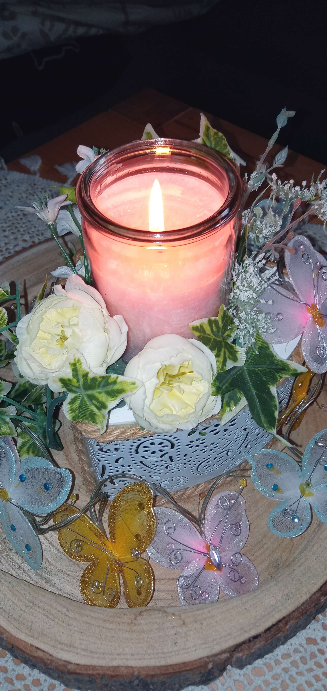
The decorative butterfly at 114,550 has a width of 2 inches.
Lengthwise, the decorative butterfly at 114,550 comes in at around 3 inches.
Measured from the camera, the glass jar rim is 18 inches away.
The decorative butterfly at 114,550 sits 18 inches from the camera.
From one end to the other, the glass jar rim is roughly 3 inches.
